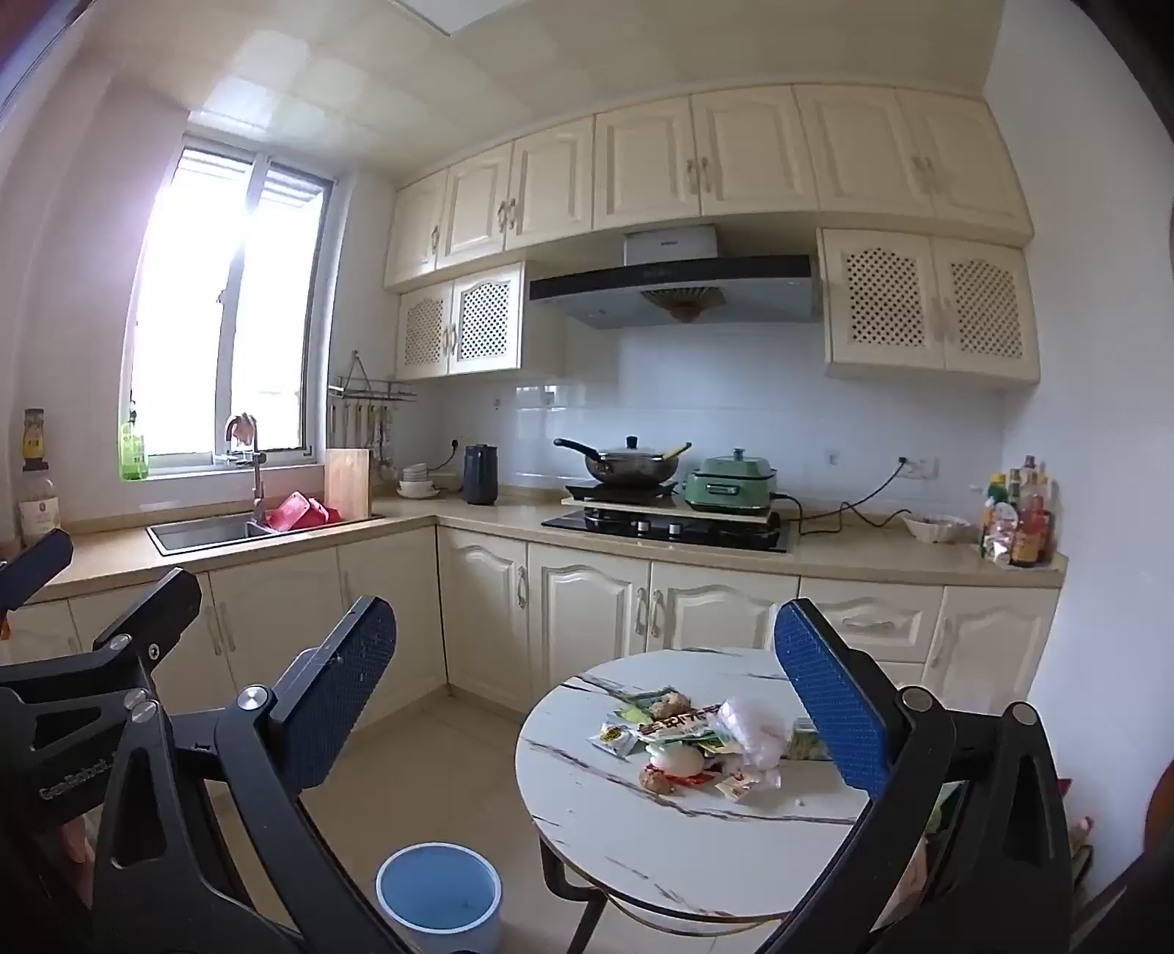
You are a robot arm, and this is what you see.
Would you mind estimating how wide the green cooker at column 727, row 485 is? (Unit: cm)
15.6 cm

